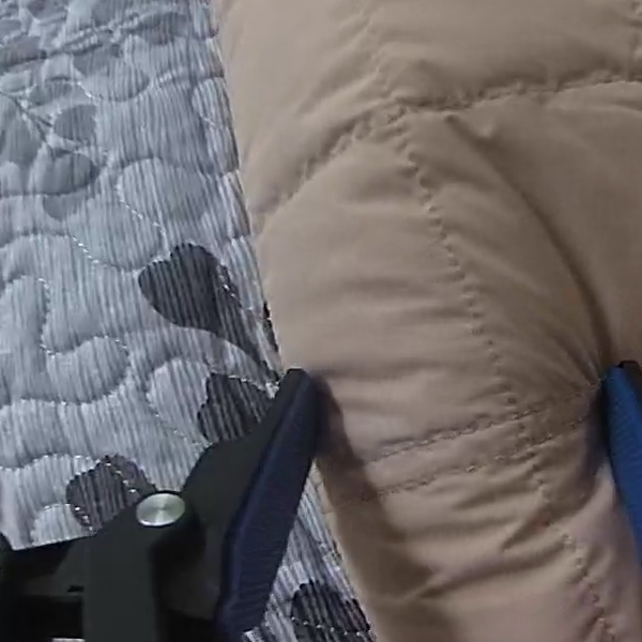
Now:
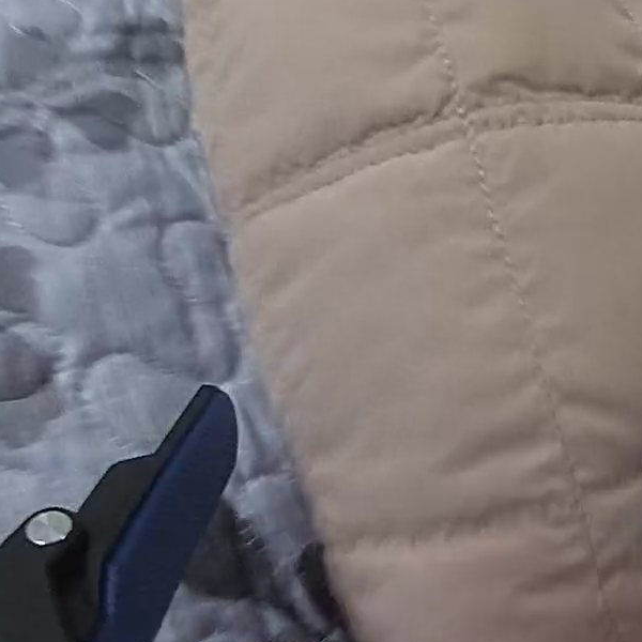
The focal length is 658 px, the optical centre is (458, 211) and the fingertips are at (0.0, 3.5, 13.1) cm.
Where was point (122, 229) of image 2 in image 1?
[164, 87]
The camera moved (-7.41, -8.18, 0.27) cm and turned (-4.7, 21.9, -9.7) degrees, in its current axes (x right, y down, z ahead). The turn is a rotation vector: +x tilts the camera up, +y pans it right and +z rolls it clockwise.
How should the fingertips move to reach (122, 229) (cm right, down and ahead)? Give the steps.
In image 1: (164, 87)
Lens distortion: too large to triangulate
Estimated depth ≈ 14.4 cm
Right of the camera ≈ -8.1 cm
Down from the camera ≈ 0.4 cm
Offset = (right, down, depth) − fingertips = (-8.1, 0.4, 14.4) − (0.0, 3.5, 13.1) = (-8.1, -3.1, 1.3) cm
If I closed now, would that point be between the fingertips? no
